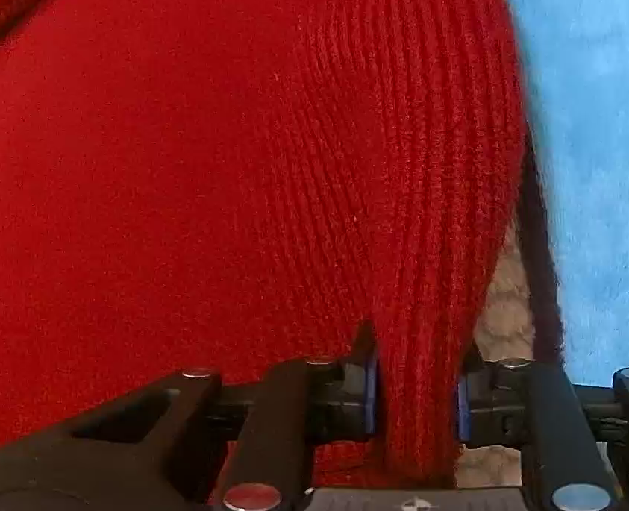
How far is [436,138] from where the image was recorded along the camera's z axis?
144mm

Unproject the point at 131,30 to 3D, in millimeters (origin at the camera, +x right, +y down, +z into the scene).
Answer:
(-113, -128, 300)

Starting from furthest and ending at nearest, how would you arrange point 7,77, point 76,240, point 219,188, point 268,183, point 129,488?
1. point 7,77
2. point 76,240
3. point 219,188
4. point 268,183
5. point 129,488

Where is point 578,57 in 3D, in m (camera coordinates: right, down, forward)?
(0.091, -0.069, 0.171)

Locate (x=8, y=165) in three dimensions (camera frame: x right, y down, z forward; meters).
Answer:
(-0.216, -0.055, 0.344)

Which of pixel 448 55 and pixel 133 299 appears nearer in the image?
pixel 448 55

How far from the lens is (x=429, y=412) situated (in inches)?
4.61

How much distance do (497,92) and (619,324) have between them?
8.1cm

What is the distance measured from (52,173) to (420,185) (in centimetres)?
25.3

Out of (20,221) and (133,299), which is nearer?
(133,299)

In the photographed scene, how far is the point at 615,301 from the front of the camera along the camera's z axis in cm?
15.5

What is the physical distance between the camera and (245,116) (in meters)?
0.23

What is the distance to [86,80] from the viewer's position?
0.31 metres

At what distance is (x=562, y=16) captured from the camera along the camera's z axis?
17.6 cm

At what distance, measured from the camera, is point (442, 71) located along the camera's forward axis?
154 millimetres

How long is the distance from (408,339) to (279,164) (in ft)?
0.35

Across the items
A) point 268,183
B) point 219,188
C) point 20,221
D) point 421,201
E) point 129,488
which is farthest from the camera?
point 20,221

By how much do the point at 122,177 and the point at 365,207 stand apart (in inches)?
6.02

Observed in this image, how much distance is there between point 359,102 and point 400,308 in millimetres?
86

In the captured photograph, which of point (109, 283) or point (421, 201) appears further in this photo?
point (109, 283)

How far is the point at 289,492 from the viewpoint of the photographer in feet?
0.21

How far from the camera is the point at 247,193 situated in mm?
219

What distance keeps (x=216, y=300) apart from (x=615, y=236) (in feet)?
0.46
